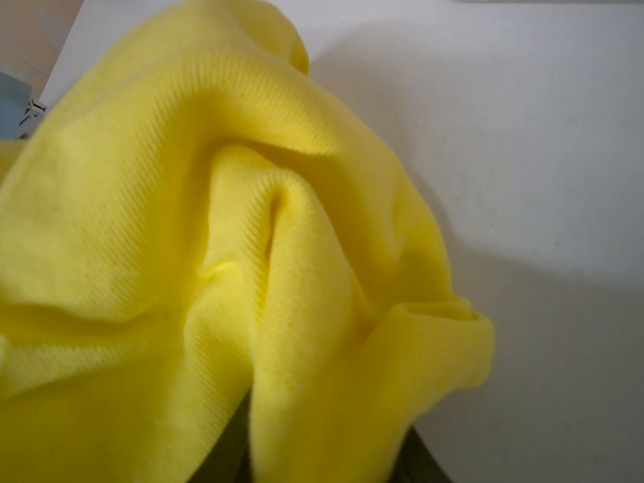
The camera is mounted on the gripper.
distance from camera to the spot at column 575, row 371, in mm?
From where the picture was taken, the spot at column 575, row 371 is about 93 mm away.
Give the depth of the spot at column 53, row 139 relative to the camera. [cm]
From where the picture was taken, the spot at column 53, row 139 is about 7.1 cm away.
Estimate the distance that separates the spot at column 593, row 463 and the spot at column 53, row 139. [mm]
In the real scene, the spot at column 593, row 463 and the spot at column 53, row 139 are separated by 182 mm, point to point.
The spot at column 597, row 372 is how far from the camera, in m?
Measured from the camera, the spot at column 597, row 372 is 0.091 m away.
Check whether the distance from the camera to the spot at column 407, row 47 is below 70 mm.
no
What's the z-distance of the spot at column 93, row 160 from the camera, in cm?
The camera sees the spot at column 93, row 160 at a depth of 7.0 cm.
